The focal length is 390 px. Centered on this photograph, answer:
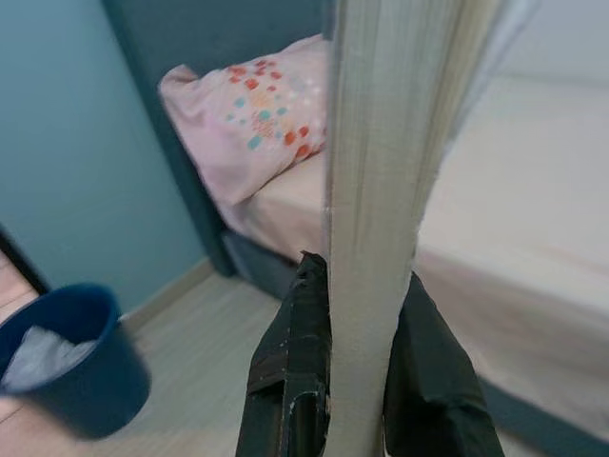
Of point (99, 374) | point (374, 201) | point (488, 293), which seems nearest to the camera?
point (374, 201)

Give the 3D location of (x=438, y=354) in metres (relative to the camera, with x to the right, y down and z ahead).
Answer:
(0.021, 0.020, 0.062)

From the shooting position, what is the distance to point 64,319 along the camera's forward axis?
1.009 meters

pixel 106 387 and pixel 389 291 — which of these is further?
pixel 106 387

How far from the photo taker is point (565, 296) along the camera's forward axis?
55.7 centimetres

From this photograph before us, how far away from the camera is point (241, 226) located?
3.439ft

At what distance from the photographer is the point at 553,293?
0.565 m

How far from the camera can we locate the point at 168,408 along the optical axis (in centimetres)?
98.3

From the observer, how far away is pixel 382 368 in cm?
7.0

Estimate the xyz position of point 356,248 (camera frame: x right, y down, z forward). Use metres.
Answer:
(0.008, 0.004, 0.065)

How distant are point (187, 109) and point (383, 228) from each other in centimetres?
96.7

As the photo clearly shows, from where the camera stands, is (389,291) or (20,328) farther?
(20,328)

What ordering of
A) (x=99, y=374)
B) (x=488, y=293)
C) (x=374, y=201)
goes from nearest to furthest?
(x=374, y=201)
(x=488, y=293)
(x=99, y=374)

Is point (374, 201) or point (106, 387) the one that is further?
point (106, 387)

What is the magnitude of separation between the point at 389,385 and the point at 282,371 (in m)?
0.021

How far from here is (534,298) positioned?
0.581m

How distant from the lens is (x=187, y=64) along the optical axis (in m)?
0.981

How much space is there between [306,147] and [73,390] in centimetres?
77.1

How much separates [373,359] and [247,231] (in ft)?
3.225

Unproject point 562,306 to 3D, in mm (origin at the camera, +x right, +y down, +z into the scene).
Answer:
(373, 114, 558)

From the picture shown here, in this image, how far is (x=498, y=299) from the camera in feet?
2.023

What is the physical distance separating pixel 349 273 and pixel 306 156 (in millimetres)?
957

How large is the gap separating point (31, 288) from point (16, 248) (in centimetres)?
12.9
